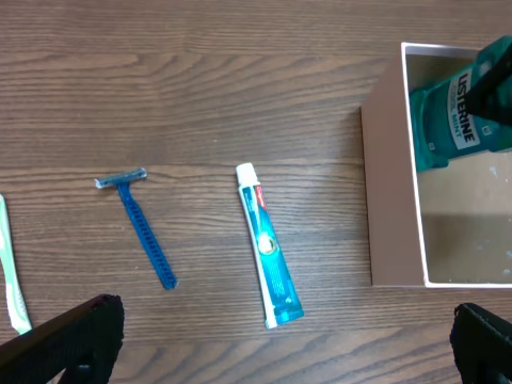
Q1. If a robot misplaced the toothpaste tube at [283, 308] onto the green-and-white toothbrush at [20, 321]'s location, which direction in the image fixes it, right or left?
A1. right

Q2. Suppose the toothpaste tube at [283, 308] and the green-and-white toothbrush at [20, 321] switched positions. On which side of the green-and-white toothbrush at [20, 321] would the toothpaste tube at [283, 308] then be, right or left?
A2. left

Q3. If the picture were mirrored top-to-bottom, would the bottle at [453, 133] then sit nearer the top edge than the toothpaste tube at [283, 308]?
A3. no

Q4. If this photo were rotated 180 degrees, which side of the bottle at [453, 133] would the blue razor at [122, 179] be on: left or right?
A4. right

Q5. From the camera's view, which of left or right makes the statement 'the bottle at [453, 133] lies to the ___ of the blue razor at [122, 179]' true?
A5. right

